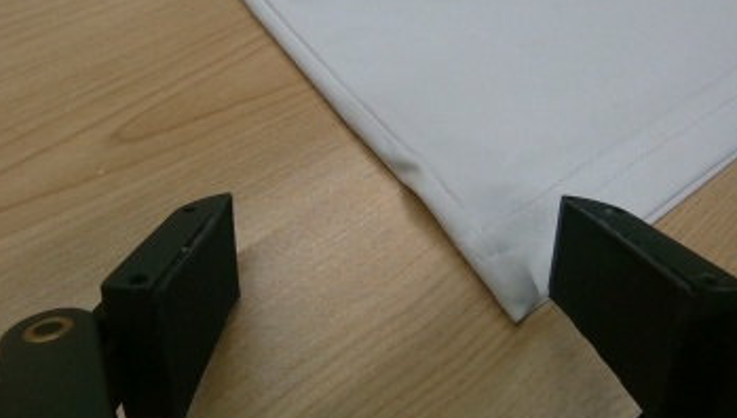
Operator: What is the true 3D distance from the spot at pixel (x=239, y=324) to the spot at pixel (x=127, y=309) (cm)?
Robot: about 4.2 centimetres
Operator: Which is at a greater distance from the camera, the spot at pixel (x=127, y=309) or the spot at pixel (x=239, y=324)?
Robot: the spot at pixel (x=239, y=324)
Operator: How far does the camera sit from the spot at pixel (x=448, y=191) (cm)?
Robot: about 12.2 centimetres
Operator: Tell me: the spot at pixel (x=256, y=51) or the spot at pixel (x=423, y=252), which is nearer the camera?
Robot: the spot at pixel (x=423, y=252)
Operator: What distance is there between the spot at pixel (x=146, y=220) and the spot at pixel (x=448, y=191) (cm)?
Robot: about 7.7 centimetres
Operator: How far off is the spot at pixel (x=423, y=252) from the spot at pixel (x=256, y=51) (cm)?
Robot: about 8.1 centimetres
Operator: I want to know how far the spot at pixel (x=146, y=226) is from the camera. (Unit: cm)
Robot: about 11.0 centimetres
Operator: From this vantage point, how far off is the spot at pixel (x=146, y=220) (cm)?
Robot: about 11.0 centimetres
